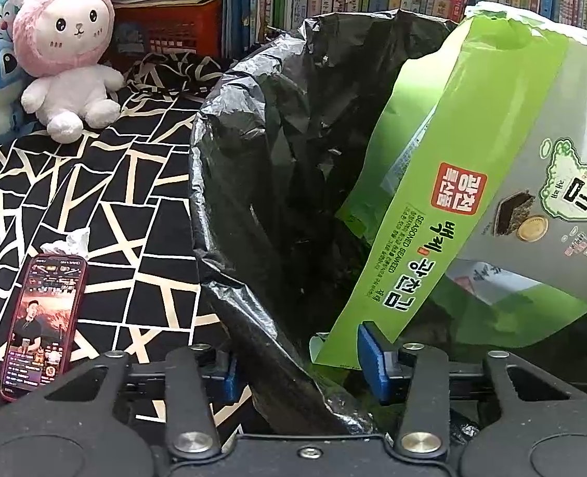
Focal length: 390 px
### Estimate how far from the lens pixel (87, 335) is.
About 33.2 cm.

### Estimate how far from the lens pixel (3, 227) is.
About 39.8 cm.

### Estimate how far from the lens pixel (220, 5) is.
About 51.8 cm.

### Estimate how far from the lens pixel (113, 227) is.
About 40.9 cm.

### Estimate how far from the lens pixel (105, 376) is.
About 8.1 cm.

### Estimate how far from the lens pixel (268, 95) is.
About 19.0 cm.

